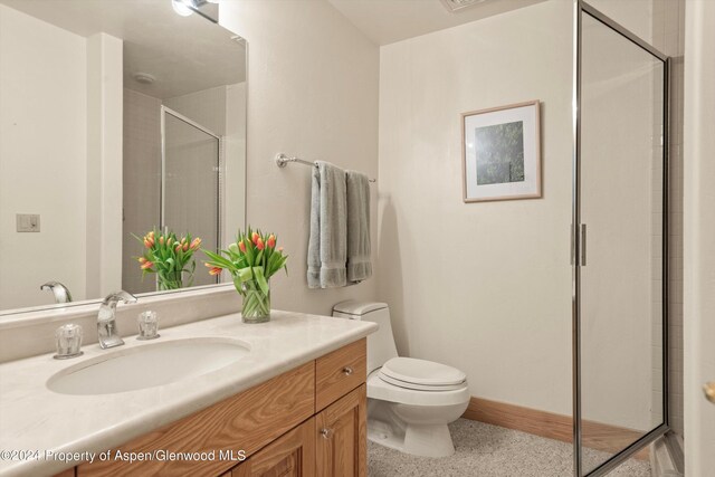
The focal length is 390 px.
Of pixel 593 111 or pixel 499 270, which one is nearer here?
pixel 593 111

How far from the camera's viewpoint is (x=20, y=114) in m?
1.00

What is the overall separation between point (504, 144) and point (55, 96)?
2048mm

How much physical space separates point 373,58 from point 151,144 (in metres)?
1.79

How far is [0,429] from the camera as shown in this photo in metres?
0.58

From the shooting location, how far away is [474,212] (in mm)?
2350

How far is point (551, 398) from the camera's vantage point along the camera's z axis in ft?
7.00

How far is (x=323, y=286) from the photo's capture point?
6.34 ft

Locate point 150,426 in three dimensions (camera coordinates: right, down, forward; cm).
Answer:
(-33, 30, 63)

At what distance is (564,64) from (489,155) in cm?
59

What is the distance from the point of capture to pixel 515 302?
87.7 inches

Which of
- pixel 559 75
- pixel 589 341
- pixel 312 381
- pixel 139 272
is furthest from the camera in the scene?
pixel 559 75

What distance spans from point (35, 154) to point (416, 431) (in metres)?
1.88

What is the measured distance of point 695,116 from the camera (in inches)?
26.8

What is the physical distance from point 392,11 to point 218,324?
1977 millimetres

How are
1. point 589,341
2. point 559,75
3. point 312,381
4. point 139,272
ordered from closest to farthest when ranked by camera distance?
point 312,381
point 139,272
point 589,341
point 559,75

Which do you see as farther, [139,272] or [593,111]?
[593,111]

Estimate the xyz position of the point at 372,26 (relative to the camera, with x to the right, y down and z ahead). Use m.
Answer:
(0.09, -1.31, 2.43)

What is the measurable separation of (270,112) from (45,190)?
0.99 meters

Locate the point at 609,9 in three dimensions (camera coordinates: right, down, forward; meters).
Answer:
(1.29, -1.17, 2.01)

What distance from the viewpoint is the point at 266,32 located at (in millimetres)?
1776

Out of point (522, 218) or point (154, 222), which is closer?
point (154, 222)

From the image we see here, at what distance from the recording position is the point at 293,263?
1.94m
